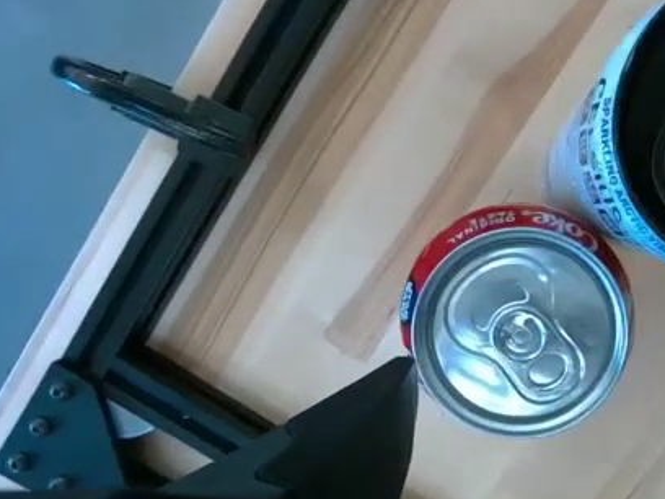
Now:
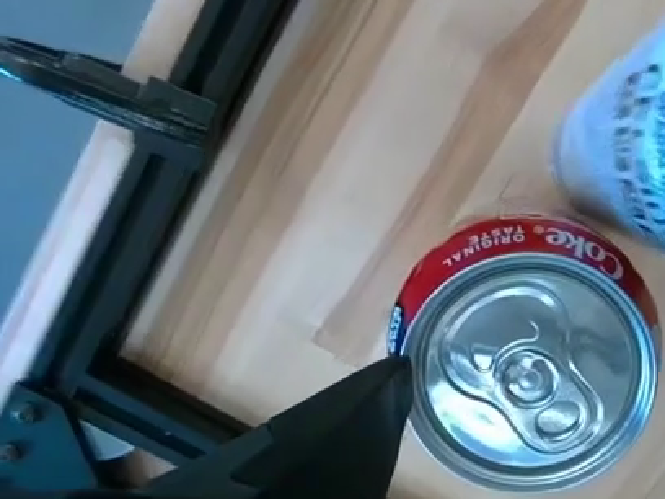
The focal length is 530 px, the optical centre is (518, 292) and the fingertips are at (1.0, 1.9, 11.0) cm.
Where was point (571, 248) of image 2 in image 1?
[554, 226]
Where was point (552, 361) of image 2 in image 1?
[541, 320]
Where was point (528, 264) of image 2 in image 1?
[519, 239]
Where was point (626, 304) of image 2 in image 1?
[601, 270]
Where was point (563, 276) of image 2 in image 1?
[548, 249]
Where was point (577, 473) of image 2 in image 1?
[564, 420]
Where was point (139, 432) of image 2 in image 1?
[160, 414]
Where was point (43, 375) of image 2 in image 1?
[78, 356]
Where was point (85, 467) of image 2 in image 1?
[108, 444]
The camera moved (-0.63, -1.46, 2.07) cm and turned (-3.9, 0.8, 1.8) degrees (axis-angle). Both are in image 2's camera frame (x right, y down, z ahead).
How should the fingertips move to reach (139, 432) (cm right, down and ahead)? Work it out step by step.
In image 1: (160, 414)
Lens distortion: small
With the camera's turn undone = (160, 414) rotated by (3.9, -0.8, -1.8) degrees = (158, 389)
Disparity in y = 389 - 432 = -43 px
Pixels from centre = 389 - 292 = 97 px
Depth = (focal length * move down - pixels from centre * move ahead) / disparity = (530 * (-1.46) - 97 * 2.07) / (-43) = (-773.8 - 200.79) / (-43) = -974.59 / (-43) = 22.7 cm
Right of the camera ≈ -16.5 cm
Down from the camera ≈ 6.1 cm
Offset = (right, down, depth) - fingertips = (-16.5, 6.1, 22.7) - (1.0, 1.9, 11.0) = (-17.5, 4.2, 11.7) cm
Between the fingers? no
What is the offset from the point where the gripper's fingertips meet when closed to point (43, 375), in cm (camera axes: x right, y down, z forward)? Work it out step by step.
In image 1: (78, 356)
Lens distortion: small
With the camera's turn undone = (78, 356) rotated by (3.9, -0.8, -1.8) degrees = (70, 334)
Disparity in y = 334 - 375 = -41 px
Pixels from centre = 334 - 292 = 42 px
Depth = (focal length * move down - pixels from centre * move ahead) / disparity = (530 * (-1.46) - 42 * 2.07) / (-41) = (-773.8 - 86.94) / (-41) = -860.74 / (-41) = 21.0 cm
Right of the camera ≈ -19.1 cm
Down from the camera ≈ 3.4 cm
Offset = (right, down, depth) - fingertips = (-19.1, 3.4, 21.0) - (1.0, 1.9, 11.0) = (-20.1, 1.5, 10.0) cm
Between the fingers? no
